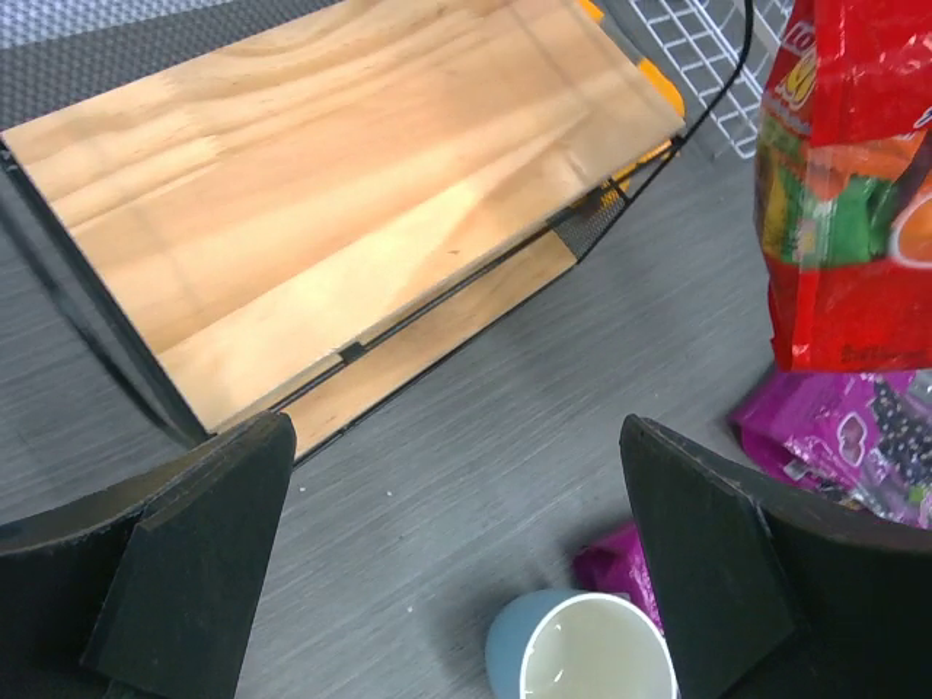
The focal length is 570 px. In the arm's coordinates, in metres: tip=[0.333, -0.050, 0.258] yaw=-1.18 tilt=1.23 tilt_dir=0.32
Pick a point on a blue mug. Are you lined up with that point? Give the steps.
Blue mug: at (561, 644)
Where the gripper would land if it went straight down: (384, 503)
Offset right in the picture ~ 0.115 m
Offset up in the picture ~ -0.086 m
Picture right, in the arm's axes = (cos(yaw), sin(yaw)) = (cos(-1.18), sin(-1.18)) = (0.381, -0.925)
Picture up, in the arm's axes = (-sin(yaw), cos(yaw)) = (0.925, 0.381)
Move = offset right * picture right + offset up * picture up = 0.115 * (0.381, -0.925) + (-0.086) * (0.925, 0.381) = (-0.036, -0.139) m
Goal = tip + move = (0.333, -0.050) + (-0.036, -0.139) = (0.297, -0.189) m
Length of the move = sqrt((-0.036)**2 + (-0.139)**2) = 0.144 m
Lined up (within 0.02 m)? 0.144 >= 0.02, so no
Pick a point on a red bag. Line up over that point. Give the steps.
Red bag: at (842, 197)
Where the gripper would land if it went straight down: (384, 503)
Offset right in the picture ~ 0.133 m
Offset up in the picture ~ 0.082 m
Picture right, in the arm's axes = (cos(yaw), sin(yaw)) = (cos(-1.18), sin(-1.18)) = (0.381, -0.925)
Picture up, in the arm's axes = (-sin(yaw), cos(yaw)) = (0.925, 0.381)
Move = offset right * picture right + offset up * picture up = 0.133 * (0.381, -0.925) + 0.082 * (0.925, 0.381) = (0.127, -0.092) m
Goal = tip + move = (0.333, -0.050) + (0.127, -0.092) = (0.460, -0.142) m
Length of the move = sqrt(0.127**2 + (-0.092)**2) = 0.157 m
Lined up to begin with (within 0.02 m)? 0.157 >= 0.02, so no
